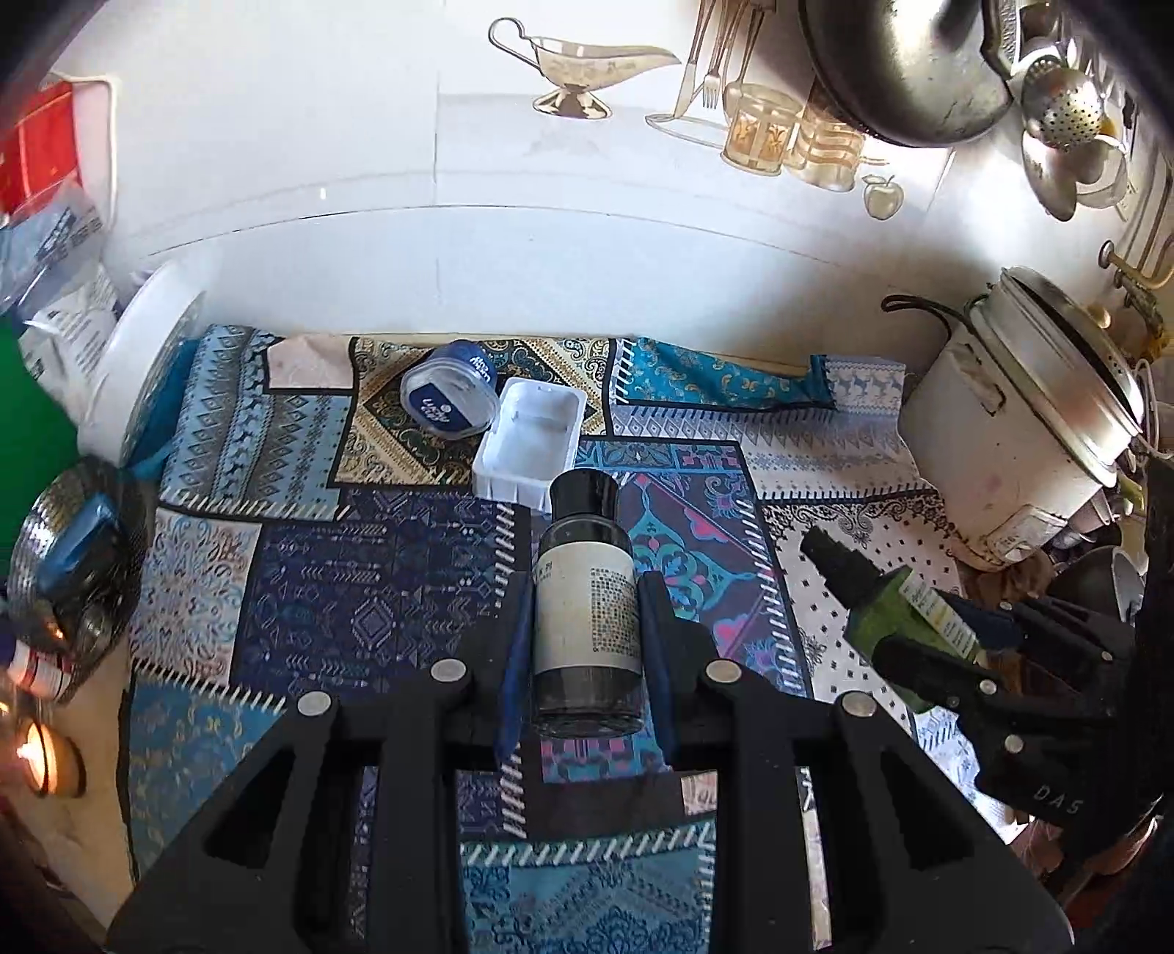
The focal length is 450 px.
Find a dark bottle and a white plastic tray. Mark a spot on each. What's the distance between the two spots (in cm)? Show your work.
Dark bottle: at (585, 610), depth ~ 10.2 cm
White plastic tray: at (530, 442), depth ~ 35.0 cm
Offset in the image plane ~ 7.1 cm
Depth offset = 35.0 - 10.2 = 24.8 cm
Distance = sqrt(offset in the image plane**2 + depth offset**2) = sqrt(7.1**2 + 24.8**2) = 25.8 cm
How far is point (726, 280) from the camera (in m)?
0.361
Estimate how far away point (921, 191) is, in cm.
26.8
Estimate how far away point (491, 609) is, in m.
0.288
